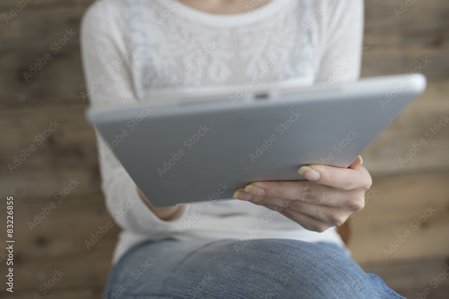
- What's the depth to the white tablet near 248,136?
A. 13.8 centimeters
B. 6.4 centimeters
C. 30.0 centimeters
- C. 30.0 centimeters
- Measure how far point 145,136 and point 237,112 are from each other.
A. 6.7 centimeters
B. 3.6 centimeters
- A. 6.7 centimeters
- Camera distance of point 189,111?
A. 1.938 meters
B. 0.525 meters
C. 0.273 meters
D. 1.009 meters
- C. 0.273 meters
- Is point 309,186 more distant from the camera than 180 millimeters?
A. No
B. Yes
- B. Yes
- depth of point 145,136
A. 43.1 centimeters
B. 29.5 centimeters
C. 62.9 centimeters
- B. 29.5 centimeters
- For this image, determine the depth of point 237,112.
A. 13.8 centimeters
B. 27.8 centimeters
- B. 27.8 centimeters
